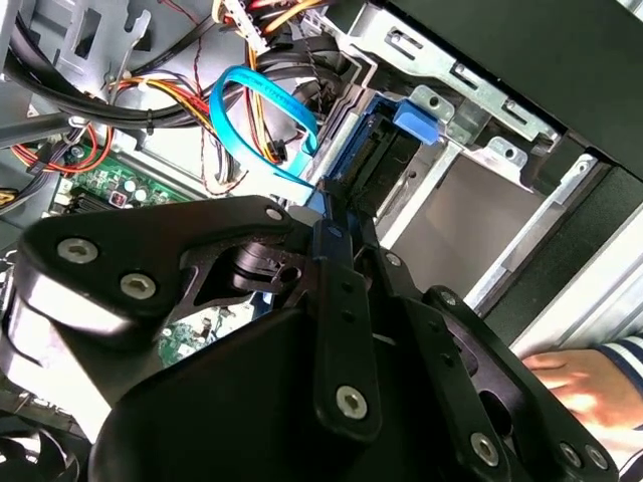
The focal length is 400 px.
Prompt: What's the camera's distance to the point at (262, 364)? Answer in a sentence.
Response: From where the picture was taken, the point at (262, 364) is about 2.8in away.

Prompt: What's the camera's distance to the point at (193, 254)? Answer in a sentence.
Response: From where the picture was taken, the point at (193, 254) is about 3.4in away.

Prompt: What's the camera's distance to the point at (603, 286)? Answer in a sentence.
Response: From where the picture was taken, the point at (603, 286) is about 14.2in away.

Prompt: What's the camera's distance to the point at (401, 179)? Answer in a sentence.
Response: From where the picture was taken, the point at (401, 179) is about 6.4in away.

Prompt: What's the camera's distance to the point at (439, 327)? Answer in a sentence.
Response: From where the picture was taken, the point at (439, 327) is about 3.7in away.

